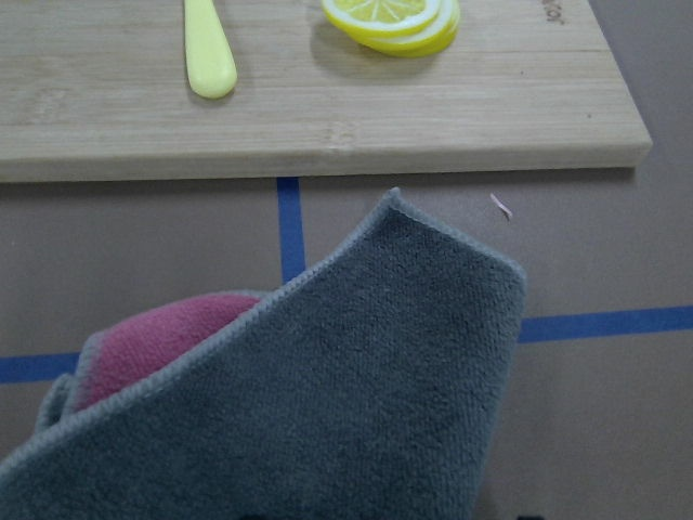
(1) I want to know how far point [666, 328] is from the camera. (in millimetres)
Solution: Approximately 200 millimetres.
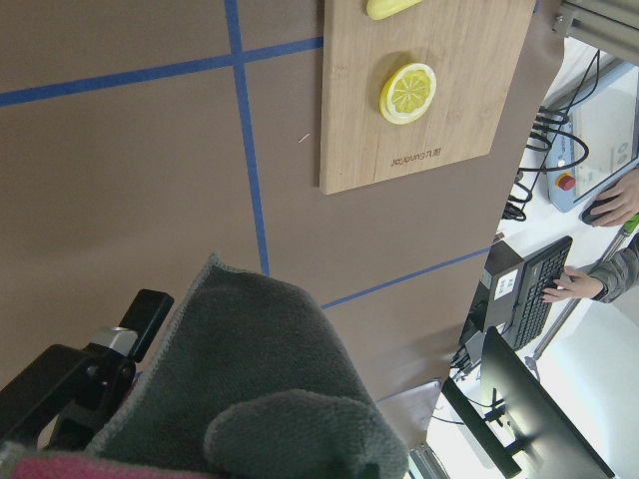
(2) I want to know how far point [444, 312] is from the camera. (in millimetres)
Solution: Approximately 880 millimetres.
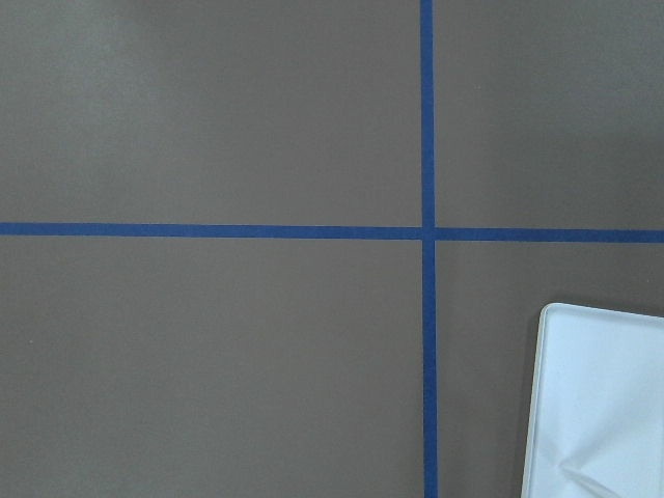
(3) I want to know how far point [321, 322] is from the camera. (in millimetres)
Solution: Approximately 374 millimetres.
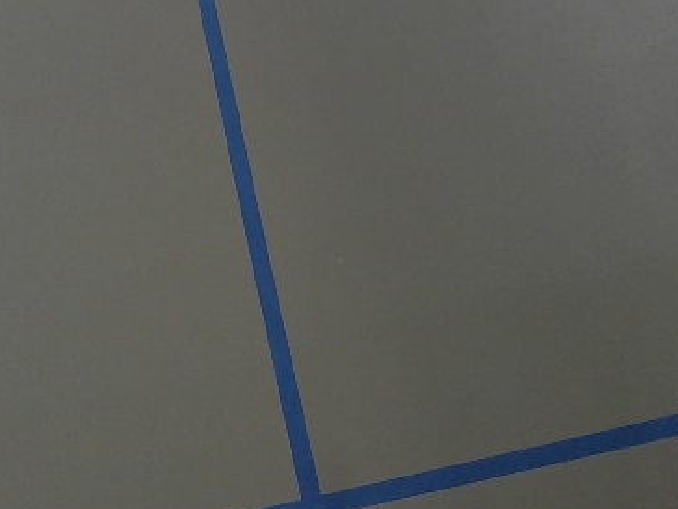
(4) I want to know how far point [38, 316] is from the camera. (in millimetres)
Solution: Approximately 462 millimetres.
